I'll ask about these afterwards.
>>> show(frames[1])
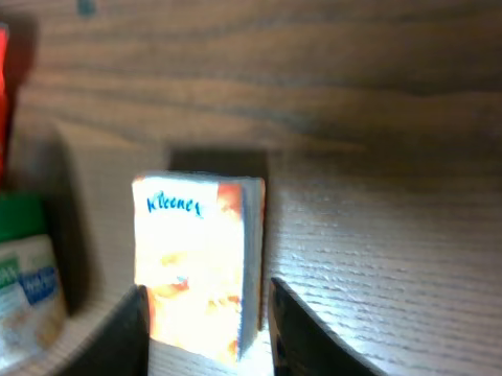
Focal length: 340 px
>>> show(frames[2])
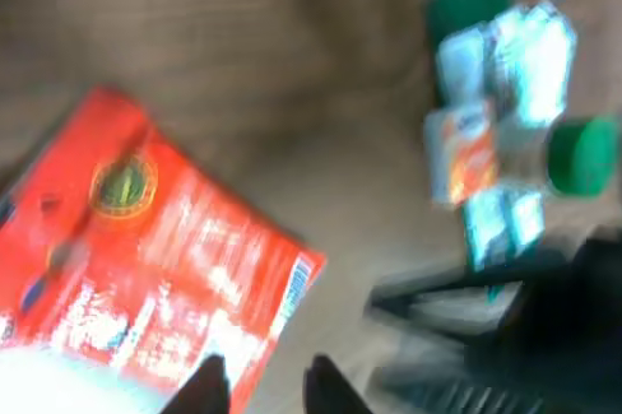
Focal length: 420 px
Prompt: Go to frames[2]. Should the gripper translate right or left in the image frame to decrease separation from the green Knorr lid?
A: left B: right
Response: B: right

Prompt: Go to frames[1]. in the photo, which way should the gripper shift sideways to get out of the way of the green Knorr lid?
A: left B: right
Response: B: right

